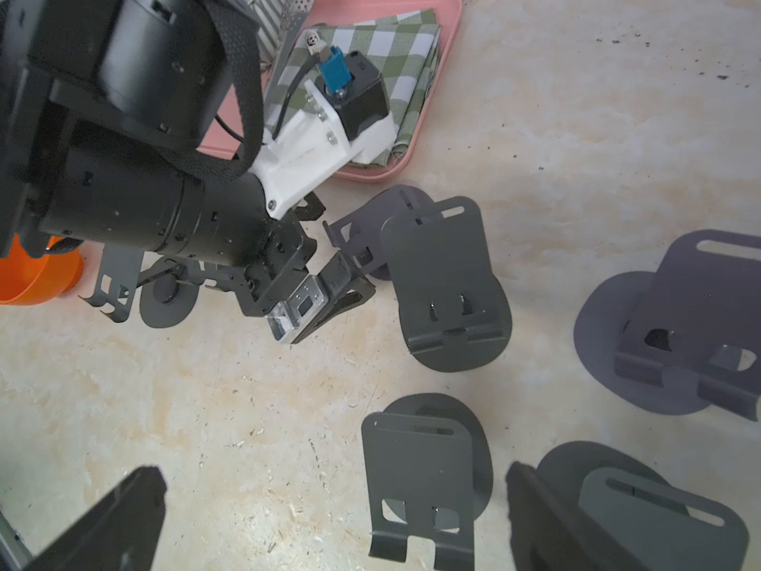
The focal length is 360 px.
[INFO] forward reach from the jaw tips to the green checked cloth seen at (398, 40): 37.6 centimetres
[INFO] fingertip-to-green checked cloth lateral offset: right by 6.2 centimetres
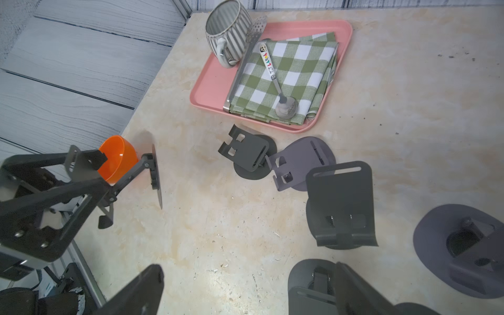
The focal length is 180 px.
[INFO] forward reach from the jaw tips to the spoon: 24.7 centimetres
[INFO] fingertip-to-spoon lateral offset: right by 6.1 centimetres
